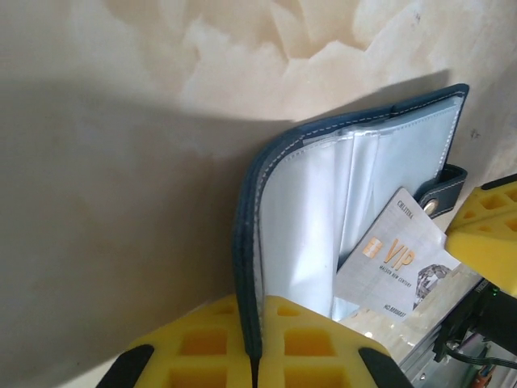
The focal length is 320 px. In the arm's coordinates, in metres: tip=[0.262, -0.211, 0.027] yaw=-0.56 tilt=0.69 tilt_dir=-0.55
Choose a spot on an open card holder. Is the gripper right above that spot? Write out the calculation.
Open card holder: pixel (324, 203)
Spot straight below the gripper: (227, 287)
Gap right in the image ≈ 0.034 m
Gap up in the image ≈ 0.023 m
Image right, in the arm's axes = (cos(yaw), sin(yaw)) = (cos(-0.56), sin(-0.56)) = (0.847, -0.531)
Image up, in the arm's axes = (-sin(yaw), cos(yaw)) = (0.531, 0.847)
Move = gap right × image right + gap up × image up = 0.034 × (0.847, -0.531) + 0.023 × (0.531, 0.847) = (0.041, 0.001) m
New position = tip + move = (0.262, -0.211) + (0.041, 0.001) = (0.303, -0.210) m
Length of the move = √(0.041² + 0.001²) = 0.041 m
Lined up (within 0.02 m)? 0.041 ≥ 0.02, so no
